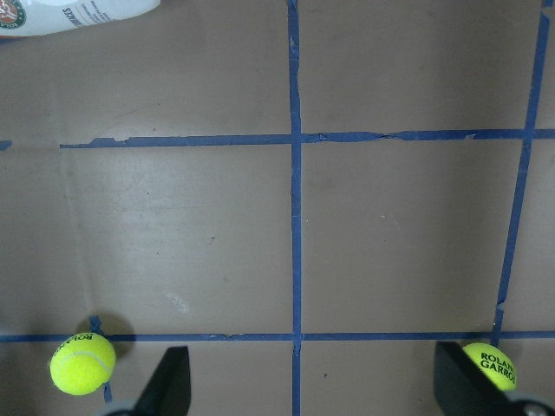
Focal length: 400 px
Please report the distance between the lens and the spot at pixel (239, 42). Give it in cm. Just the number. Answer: 39.1
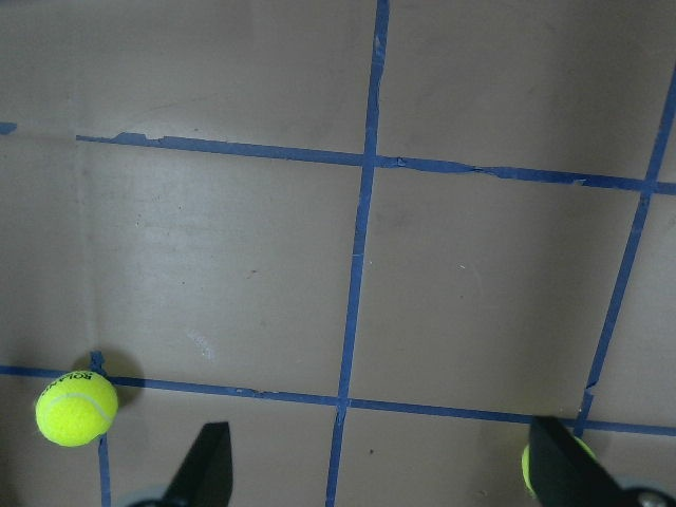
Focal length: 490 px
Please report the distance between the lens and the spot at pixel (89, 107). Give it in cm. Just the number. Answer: 40.8
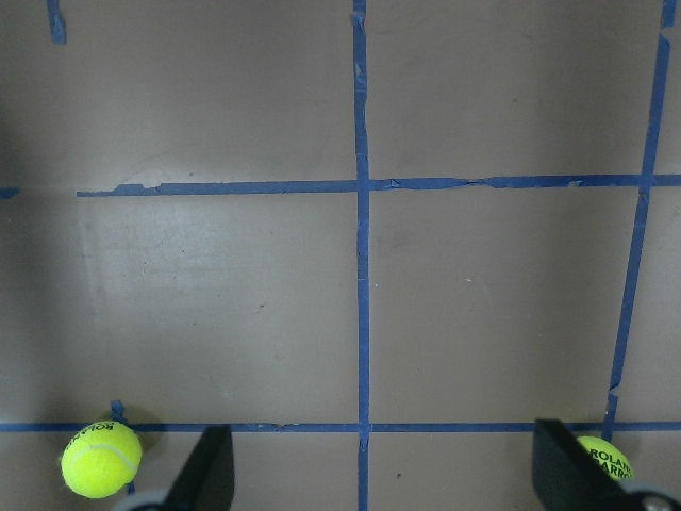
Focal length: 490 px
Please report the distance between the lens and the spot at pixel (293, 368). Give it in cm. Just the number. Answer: 47.2
